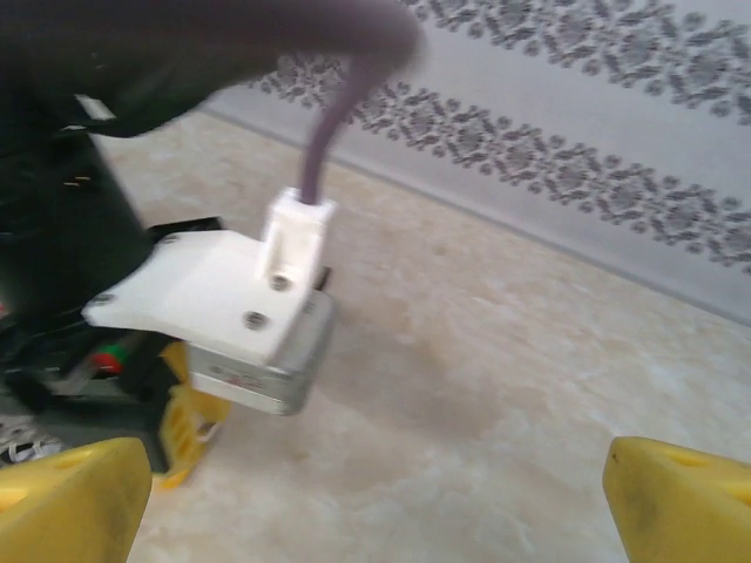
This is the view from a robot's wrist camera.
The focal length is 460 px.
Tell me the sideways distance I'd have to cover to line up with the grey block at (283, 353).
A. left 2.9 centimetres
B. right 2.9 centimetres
A.
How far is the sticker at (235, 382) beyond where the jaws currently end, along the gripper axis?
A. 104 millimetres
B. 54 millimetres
B.
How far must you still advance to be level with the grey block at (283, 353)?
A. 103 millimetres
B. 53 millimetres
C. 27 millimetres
B.
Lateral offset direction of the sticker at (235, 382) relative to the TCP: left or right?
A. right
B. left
B.
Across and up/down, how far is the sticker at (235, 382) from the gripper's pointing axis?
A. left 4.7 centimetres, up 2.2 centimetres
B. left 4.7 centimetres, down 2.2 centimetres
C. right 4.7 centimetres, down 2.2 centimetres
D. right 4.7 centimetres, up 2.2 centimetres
B.
